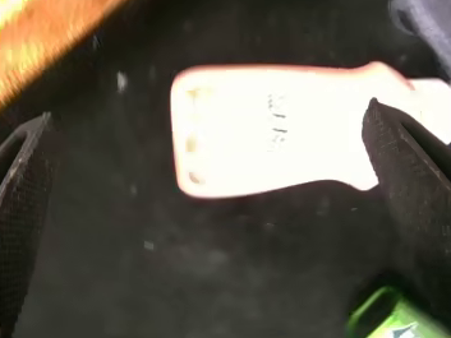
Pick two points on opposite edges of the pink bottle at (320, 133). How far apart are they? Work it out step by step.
Physical span ~ 4.5 cm
Edges: (320, 67), (321, 180)
Span in pixels = sqrt((321 - 320)**2 + (180 - 67)**2) = 113 px
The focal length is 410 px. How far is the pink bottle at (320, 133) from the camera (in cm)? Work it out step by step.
Depth = focal length * physical span / span in pixels = 410 * 4.5 / 113 = 16.3 cm
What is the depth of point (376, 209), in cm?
18.6
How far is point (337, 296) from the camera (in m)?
0.192
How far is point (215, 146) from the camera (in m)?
0.162
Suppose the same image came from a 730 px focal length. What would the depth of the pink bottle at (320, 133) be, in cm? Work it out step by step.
Depth = focal length * physical span / span in pixels = 730 * 4.5 / 113 = 29.1 cm
